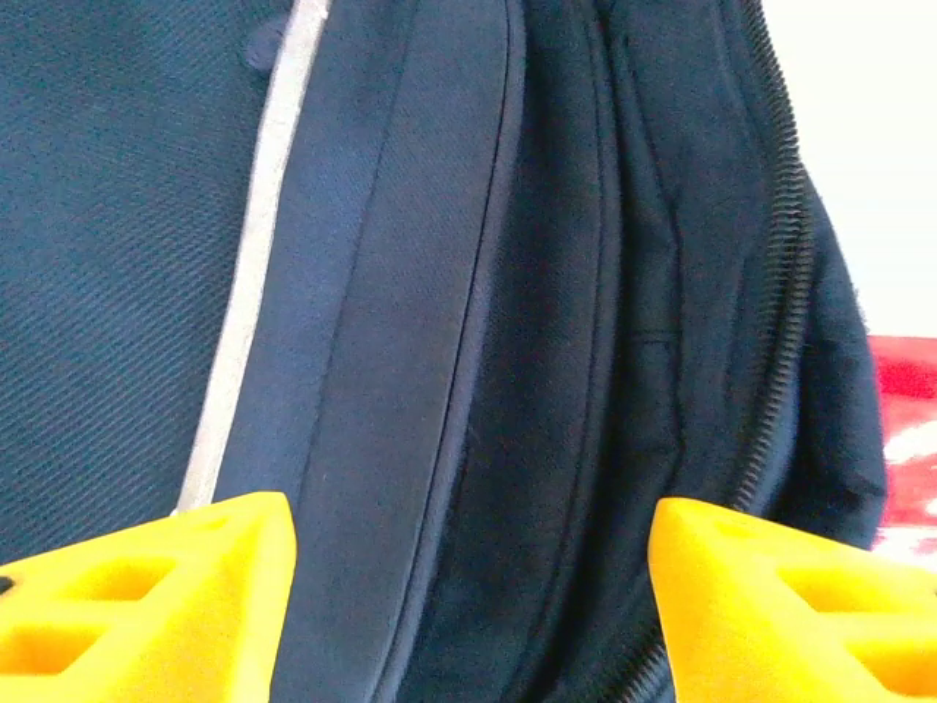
Measured along the approach axis, the fingertips are short of the limp navy blue fabric backpack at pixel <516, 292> by 58 millimeters.
To touch the zipper at pixel <788, 281>, the robot must shift its gripper 58 millimeters to the right, 32 millimeters up and 30 millimeters forward.
Compared with the fingertips, the limp navy blue fabric backpack sits off to the side by 10 millimeters to the right.
